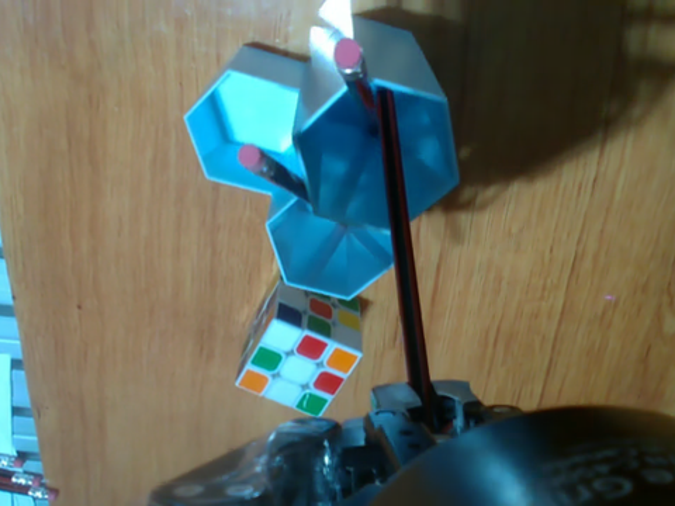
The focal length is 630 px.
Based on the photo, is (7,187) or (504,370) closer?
(7,187)

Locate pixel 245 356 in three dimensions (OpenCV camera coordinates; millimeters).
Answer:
(-53, 60, 365)

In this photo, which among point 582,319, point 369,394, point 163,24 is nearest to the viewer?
point 163,24

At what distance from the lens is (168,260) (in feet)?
1.27

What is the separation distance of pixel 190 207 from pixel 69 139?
0.07 metres

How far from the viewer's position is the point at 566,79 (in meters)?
0.33

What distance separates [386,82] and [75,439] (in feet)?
1.24

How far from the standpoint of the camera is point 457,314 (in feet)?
1.33

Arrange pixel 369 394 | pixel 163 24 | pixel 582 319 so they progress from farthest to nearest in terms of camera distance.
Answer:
pixel 369 394 > pixel 582 319 > pixel 163 24

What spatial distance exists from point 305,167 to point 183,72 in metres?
0.13

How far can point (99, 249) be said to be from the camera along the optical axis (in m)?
0.38

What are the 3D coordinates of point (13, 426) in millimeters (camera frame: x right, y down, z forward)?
(-238, 128, 460)

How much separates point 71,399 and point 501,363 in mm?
298

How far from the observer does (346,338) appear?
14.04 inches

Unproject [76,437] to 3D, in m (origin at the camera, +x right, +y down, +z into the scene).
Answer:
(-0.192, 0.136, 0.462)

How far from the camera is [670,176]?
360 mm

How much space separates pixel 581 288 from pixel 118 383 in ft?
1.02

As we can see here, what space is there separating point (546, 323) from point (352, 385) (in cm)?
13.3

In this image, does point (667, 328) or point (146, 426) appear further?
point (146, 426)

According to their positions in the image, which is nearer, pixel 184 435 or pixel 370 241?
pixel 370 241

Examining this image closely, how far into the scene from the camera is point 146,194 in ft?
1.20

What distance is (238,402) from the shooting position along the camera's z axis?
44.4 centimetres

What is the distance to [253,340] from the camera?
0.36 meters
